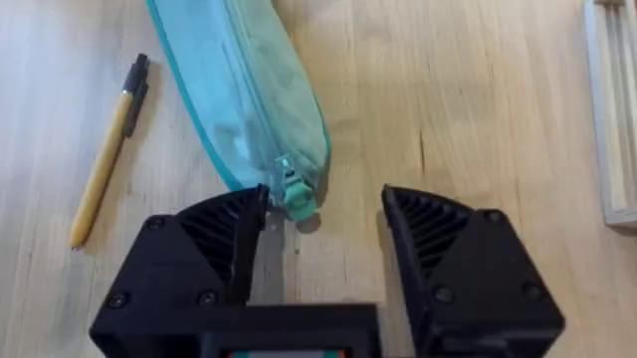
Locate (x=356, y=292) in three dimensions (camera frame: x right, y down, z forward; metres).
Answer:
(0.023, 0.080, 0.243)

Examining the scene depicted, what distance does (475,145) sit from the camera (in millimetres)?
271

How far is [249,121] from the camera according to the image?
0.199 metres

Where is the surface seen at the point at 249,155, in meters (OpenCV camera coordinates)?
(-0.043, -0.011, 0.213)

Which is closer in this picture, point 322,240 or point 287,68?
point 287,68

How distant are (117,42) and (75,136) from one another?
8.3 centimetres

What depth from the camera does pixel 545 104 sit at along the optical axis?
0.281 meters

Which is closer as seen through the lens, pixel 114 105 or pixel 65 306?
pixel 65 306

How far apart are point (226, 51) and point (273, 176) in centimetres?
7.5

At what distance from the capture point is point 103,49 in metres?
0.290

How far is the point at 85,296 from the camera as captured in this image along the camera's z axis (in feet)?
0.796

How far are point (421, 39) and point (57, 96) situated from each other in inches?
11.36

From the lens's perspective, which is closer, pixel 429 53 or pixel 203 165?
pixel 203 165

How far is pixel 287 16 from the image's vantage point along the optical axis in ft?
0.976

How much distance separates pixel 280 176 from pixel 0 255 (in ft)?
0.682

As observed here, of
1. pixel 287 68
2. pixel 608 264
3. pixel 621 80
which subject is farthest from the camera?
pixel 621 80

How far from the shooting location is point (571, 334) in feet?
0.786

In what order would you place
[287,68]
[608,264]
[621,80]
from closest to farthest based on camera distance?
1. [287,68]
2. [608,264]
3. [621,80]

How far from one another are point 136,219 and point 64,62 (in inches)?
5.70

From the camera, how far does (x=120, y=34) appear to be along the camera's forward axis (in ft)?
0.963

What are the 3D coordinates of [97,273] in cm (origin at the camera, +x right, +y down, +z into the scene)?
(-15.3, 6.8, 24.6)

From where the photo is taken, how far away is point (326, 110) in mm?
277

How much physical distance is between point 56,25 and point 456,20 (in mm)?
326
